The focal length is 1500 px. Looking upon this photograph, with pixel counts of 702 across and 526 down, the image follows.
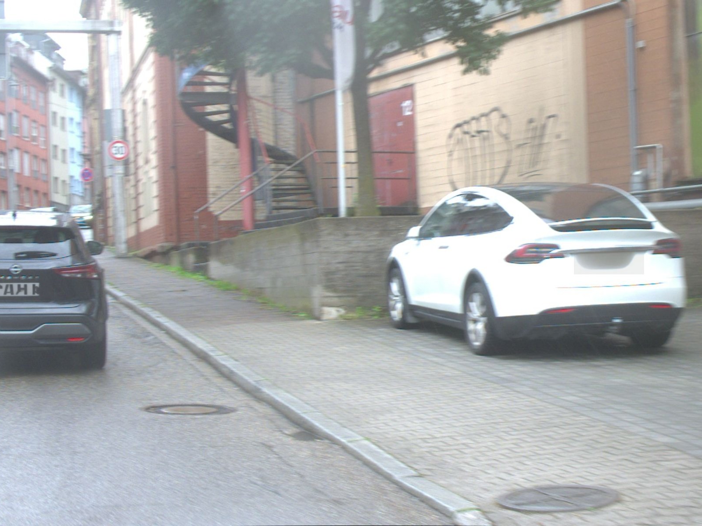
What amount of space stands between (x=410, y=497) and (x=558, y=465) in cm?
130

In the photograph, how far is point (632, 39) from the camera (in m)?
24.5

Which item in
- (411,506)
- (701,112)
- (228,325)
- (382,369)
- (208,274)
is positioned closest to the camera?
(411,506)

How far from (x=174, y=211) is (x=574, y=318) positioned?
2404 centimetres

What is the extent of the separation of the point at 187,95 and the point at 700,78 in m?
16.0

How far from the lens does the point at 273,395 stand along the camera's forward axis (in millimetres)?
13527

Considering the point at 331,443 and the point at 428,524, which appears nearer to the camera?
the point at 428,524

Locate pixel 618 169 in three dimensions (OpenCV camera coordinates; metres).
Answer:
(4.46, -1.55, 25.05)

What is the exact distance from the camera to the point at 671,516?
801 centimetres

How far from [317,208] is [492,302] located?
22.1 meters

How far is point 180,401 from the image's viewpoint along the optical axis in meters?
13.8

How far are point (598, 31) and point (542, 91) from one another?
1944mm

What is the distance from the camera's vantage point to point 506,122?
28351 mm

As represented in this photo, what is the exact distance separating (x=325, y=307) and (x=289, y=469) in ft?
30.9

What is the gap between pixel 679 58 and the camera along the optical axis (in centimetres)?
2345

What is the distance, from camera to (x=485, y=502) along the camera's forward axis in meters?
8.57

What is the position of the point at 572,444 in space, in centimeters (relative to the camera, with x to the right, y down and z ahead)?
(151, 122, 1022)

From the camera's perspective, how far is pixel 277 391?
13.7 metres

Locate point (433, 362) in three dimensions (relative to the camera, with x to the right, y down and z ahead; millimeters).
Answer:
(841, 1007, 15319)

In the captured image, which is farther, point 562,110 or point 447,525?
point 562,110

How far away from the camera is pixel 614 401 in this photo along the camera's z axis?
12340mm

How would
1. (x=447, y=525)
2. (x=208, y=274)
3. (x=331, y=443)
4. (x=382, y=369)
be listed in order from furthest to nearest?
1. (x=208, y=274)
2. (x=382, y=369)
3. (x=331, y=443)
4. (x=447, y=525)
